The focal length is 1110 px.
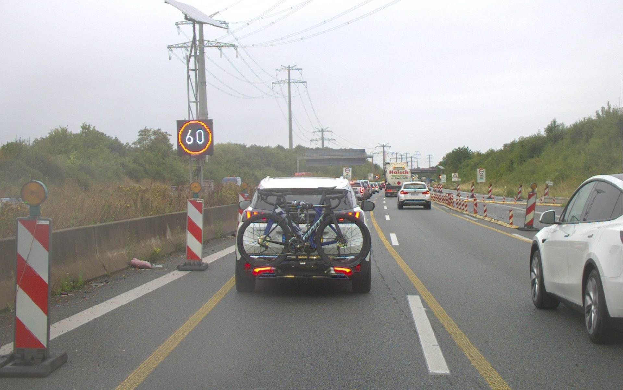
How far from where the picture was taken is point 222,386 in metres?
8.25

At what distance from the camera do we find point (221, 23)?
3479cm

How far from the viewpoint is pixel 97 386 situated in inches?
325

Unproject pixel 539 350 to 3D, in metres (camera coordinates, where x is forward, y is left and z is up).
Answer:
(10.07, -2.08, -1.43)

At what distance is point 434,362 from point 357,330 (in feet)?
6.82

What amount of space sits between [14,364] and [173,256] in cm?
1280

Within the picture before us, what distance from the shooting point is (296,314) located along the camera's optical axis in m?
13.2

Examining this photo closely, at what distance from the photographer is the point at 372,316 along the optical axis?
12658 mm

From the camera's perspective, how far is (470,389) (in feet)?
27.1

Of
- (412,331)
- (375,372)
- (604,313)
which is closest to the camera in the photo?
(375,372)

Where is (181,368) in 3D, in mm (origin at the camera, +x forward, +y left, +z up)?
(9051, 1044, -1428)

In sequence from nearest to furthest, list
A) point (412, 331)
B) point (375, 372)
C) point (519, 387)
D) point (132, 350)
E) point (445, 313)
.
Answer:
point (519, 387), point (375, 372), point (132, 350), point (412, 331), point (445, 313)

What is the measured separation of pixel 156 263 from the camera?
18.8 m

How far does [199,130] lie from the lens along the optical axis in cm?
3462

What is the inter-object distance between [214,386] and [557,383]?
2592 millimetres

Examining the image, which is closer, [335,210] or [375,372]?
[375,372]

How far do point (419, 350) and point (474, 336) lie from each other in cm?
120

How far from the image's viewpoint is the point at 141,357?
31.6 ft

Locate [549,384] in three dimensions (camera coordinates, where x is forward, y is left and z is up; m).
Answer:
(8.38, -1.81, -1.45)

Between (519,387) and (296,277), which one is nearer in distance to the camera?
(519,387)

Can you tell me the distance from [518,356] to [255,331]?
274 cm

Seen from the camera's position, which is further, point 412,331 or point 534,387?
point 412,331

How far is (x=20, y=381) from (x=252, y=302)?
5448 mm
